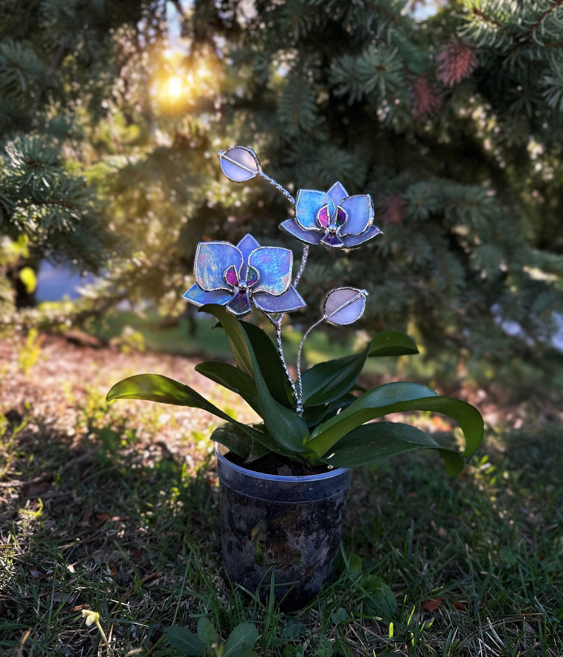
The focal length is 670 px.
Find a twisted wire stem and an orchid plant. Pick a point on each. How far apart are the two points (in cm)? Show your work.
Twisted wire stem: at (281, 315), depth ≈ 63.1 cm
Orchid plant: at (262, 364), depth ≈ 65.4 cm
Offset in the image plane ≈ 5.1 cm
Depth offset = 65.4 − 63.1 = 2.3 cm
Total distance = √(offset in the image plane² + depth offset²) = √(5.1² + 2.3²) = 5.6 cm
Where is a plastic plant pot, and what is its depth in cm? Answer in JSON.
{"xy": [281, 530], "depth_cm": 60.7}
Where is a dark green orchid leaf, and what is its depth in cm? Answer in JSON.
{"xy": [179, 399], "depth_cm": 63.3}
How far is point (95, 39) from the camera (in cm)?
90.5
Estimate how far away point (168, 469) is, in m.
0.81
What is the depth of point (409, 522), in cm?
77.4
